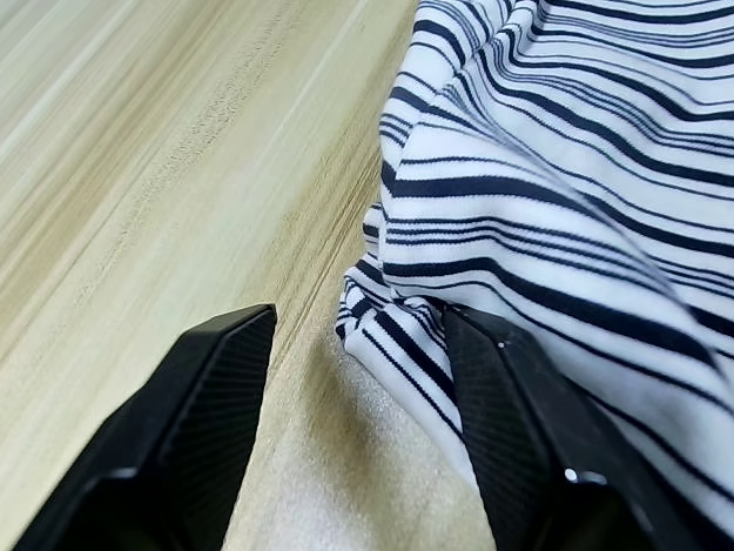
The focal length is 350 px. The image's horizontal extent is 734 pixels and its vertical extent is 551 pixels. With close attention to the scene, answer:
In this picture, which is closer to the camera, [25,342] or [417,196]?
[417,196]

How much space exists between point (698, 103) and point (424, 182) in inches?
3.69

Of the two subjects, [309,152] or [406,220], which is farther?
[309,152]

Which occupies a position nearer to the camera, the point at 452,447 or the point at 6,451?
the point at 452,447

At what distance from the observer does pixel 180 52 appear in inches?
8.11

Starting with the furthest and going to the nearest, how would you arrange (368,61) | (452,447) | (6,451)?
1. (368,61)
2. (6,451)
3. (452,447)

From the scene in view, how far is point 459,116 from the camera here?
0.323ft

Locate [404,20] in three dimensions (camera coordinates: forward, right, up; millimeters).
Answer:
(168, 17, 115)

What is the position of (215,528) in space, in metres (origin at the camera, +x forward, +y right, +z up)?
(0.063, -0.028, -0.046)

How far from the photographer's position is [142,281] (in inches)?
5.62

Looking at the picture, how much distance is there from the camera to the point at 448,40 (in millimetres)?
125

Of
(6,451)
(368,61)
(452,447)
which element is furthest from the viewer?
(368,61)

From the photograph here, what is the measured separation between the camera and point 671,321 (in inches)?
2.67

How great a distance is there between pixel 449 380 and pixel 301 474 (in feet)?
0.163

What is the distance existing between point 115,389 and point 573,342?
0.143 metres

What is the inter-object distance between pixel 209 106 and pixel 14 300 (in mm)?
123

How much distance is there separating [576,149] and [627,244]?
0.050m

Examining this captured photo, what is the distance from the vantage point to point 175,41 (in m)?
0.212

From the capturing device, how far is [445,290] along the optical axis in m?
0.090

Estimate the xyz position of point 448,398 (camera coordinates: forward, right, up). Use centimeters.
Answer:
(9.3, 2.2, -3.3)

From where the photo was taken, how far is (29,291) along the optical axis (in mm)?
155

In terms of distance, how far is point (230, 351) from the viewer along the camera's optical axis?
0.071 meters
